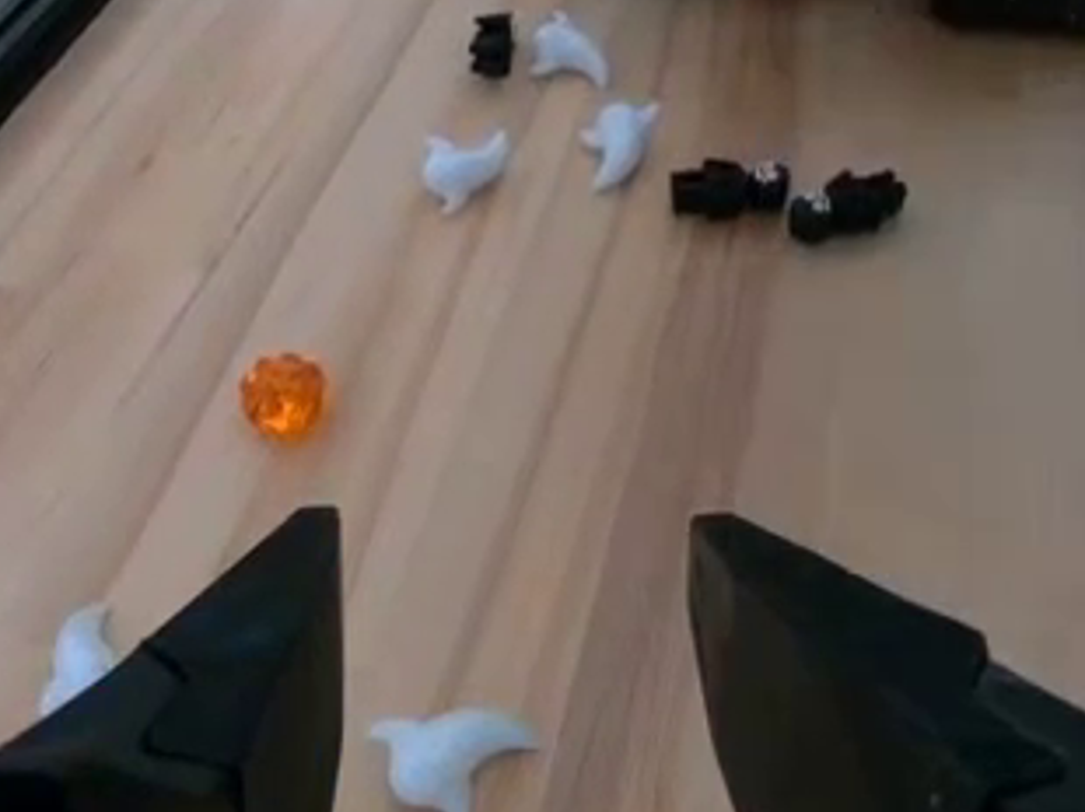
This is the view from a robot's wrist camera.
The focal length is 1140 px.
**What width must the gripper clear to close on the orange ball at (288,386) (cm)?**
Around 2.3 cm

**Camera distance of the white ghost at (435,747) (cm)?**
Around 23.8 cm

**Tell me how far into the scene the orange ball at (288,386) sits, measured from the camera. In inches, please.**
Around 11.8 in

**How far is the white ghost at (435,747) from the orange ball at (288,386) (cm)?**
Around 10.5 cm

